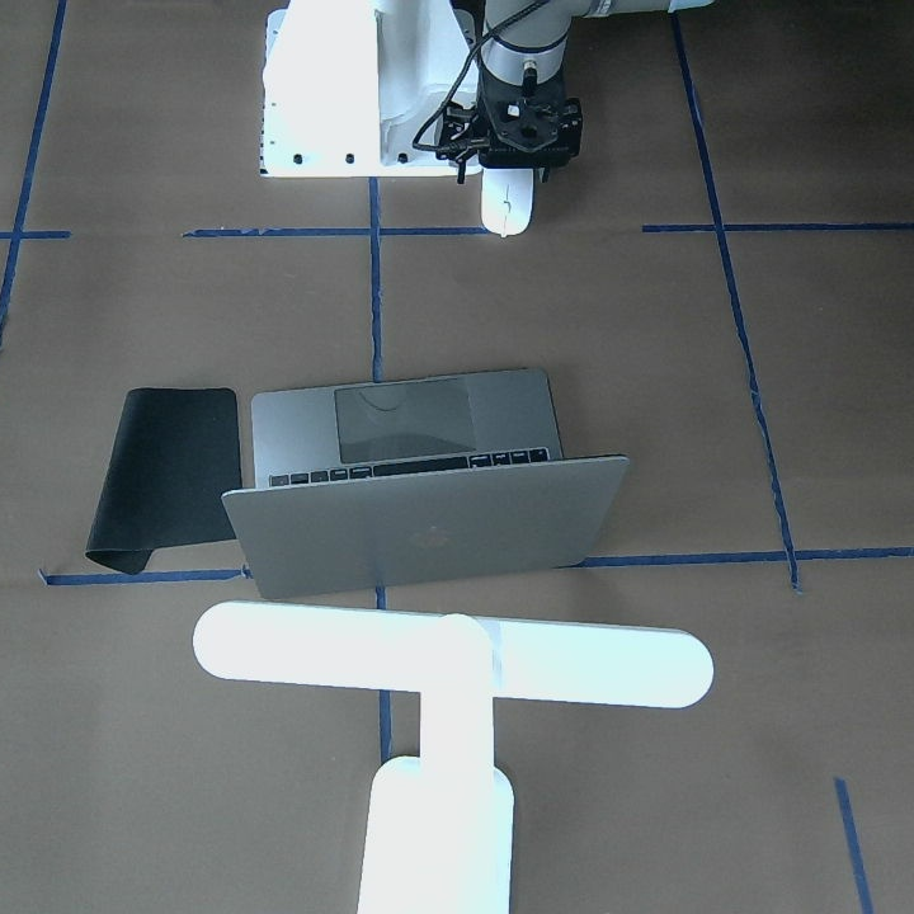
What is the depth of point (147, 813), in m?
0.74
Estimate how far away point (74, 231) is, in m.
0.97
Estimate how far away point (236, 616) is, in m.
0.46
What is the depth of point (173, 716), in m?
0.78
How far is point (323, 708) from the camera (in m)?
0.78
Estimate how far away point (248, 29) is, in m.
1.12
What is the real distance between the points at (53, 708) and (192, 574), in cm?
16.4
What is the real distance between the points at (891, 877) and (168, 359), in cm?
83.2
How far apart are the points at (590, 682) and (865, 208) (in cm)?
83.9
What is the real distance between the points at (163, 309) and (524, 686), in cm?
65.6
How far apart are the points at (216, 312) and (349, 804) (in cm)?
52.1
